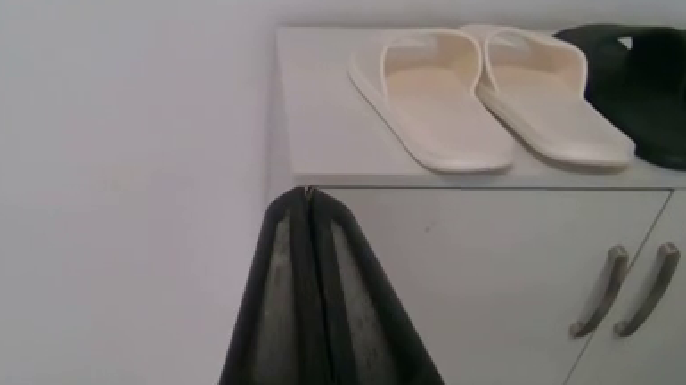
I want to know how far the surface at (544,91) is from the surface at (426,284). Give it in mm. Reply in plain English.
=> 161 mm or so.
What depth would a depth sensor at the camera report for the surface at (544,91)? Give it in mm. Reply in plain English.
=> Somewhere near 437 mm.
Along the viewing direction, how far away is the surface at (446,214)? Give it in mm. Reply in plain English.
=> 371 mm, roughly.
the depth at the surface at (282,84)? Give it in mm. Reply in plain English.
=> About 434 mm from the camera.
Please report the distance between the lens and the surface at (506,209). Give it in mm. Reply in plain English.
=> That's 379 mm.
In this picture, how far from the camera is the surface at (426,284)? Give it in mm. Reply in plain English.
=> It's 402 mm away.
